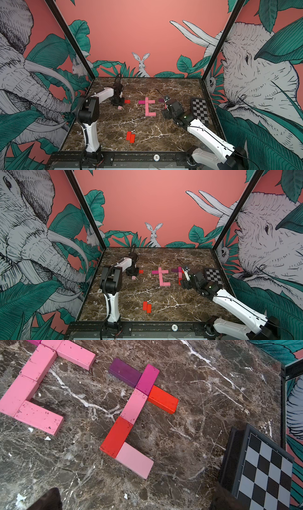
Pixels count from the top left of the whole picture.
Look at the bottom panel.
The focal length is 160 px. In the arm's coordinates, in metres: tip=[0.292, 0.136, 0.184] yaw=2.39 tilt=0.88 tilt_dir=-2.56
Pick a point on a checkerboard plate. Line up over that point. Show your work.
Checkerboard plate: pixel (265, 479)
Going straight down, the gripper lands at: (107, 481)
Offset right in the image ≈ 0.291 m
Offset up in the image ≈ 0.002 m
Image right, in the arm's axes = (cos(yaw), sin(yaw)) = (cos(2.39), sin(2.39)) = (-0.731, 0.683)
Image up, in the arm's axes = (-sin(yaw), cos(yaw)) = (-0.683, -0.731)
Move = offset right × image right + offset up × image up = 0.291 × (-0.731, 0.683) + 0.002 × (-0.683, -0.731) = (-0.214, 0.197) m
Goal = tip + move = (0.292, 0.136) + (-0.214, 0.197) = (0.078, 0.333) m
Length of the move = √((-0.214)² + 0.197²) = 0.291 m
Already lined up (within 0.02 m)? 0.291 ≥ 0.02, so no
